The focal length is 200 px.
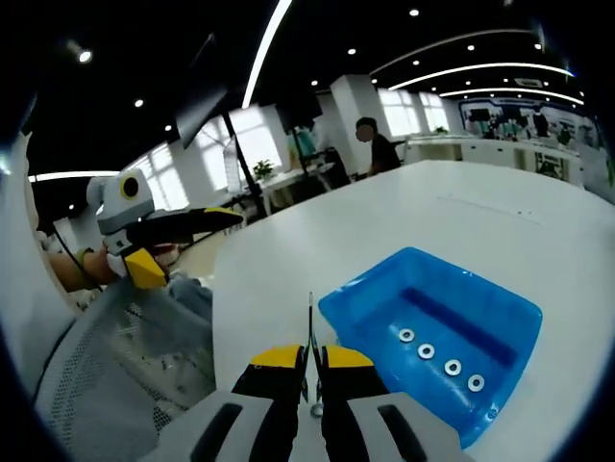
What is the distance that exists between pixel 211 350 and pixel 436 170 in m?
0.929

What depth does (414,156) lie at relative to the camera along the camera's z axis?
237.9cm

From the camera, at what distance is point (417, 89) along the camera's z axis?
13.017 ft

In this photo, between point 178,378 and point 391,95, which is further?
point 391,95

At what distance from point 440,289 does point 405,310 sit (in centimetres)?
4.4

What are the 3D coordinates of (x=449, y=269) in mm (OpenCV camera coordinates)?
(129, 20, 156)

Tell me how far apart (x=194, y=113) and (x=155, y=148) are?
3.833 metres

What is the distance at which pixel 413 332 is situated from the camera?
0.543 ft

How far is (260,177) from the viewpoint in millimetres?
2928

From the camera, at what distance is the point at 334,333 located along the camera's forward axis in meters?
0.203

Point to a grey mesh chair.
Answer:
(143, 356)

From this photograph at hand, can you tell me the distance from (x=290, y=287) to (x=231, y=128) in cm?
86.0

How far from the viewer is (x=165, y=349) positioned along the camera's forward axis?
0.181 metres

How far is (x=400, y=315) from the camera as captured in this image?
0.623ft

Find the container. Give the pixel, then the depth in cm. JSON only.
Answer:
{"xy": [364, 289], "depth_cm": 19.2}

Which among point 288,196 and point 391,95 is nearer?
point 288,196

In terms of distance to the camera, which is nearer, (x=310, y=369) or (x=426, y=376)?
(x=426, y=376)

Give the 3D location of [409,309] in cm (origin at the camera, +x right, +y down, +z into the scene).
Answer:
(10.6, 6.7, 19.1)

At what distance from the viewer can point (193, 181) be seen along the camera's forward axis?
3519 mm
